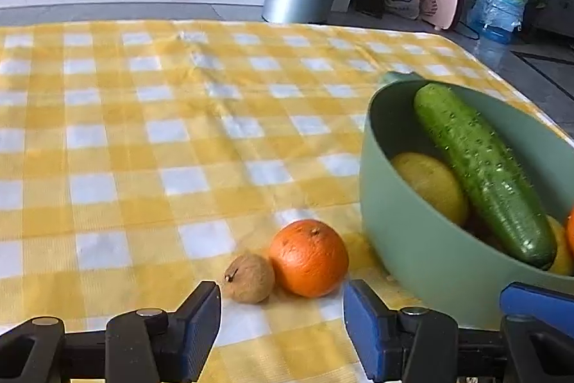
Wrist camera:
1. If I put my fingers on the right side of the long bumpy cucumber, from the camera's view, are they between the long bumpy cucumber and the orange at x=309, y=257?
No
2. If you pull the long bumpy cucumber toward the centre of the photo, on which side of it are you, right or left?
Left
